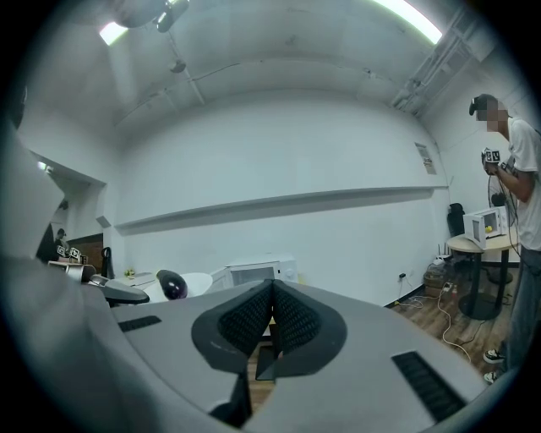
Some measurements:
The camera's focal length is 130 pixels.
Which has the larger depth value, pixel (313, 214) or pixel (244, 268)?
Pixel (313, 214).

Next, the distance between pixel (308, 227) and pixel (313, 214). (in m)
~0.15 meters.

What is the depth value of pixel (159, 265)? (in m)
~1.22 meters.

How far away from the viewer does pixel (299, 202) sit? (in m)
~1.29 meters.

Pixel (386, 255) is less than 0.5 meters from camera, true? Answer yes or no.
No.

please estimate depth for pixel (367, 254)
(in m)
~1.18 meters.

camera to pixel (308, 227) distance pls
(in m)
~1.24 meters.

